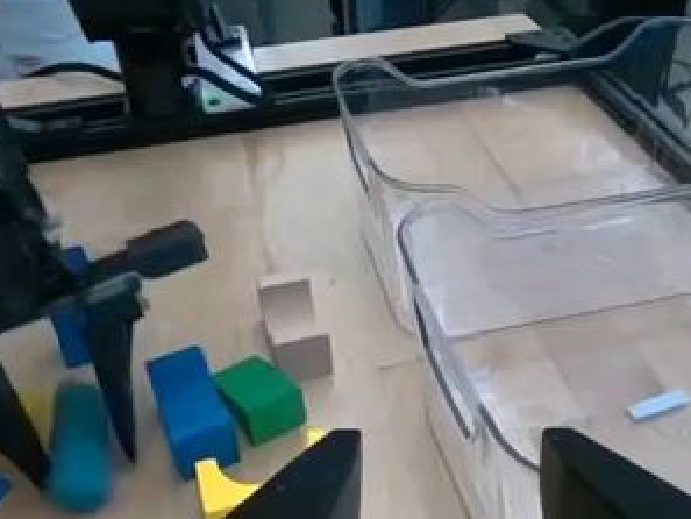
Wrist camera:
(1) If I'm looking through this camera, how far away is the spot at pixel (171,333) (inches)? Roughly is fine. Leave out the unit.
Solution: 18
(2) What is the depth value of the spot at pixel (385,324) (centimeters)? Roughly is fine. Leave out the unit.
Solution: 44
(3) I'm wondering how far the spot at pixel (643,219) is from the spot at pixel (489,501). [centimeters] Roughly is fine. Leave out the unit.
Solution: 26
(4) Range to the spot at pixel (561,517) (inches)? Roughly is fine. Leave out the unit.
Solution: 4
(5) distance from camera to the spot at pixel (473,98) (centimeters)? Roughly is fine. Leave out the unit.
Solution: 67
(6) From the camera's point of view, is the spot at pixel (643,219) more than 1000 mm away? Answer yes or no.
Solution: No.
